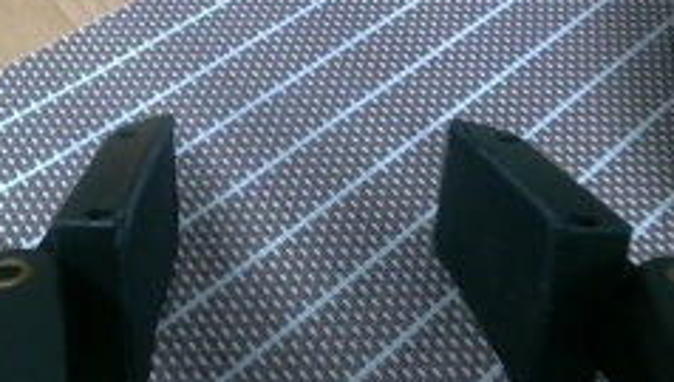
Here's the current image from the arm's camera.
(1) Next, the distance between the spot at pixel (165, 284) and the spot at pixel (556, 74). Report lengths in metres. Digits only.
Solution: 0.093
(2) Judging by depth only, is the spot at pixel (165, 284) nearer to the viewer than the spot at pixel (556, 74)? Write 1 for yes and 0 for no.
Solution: 1
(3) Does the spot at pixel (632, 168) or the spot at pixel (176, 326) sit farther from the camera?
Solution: spot at pixel (632, 168)
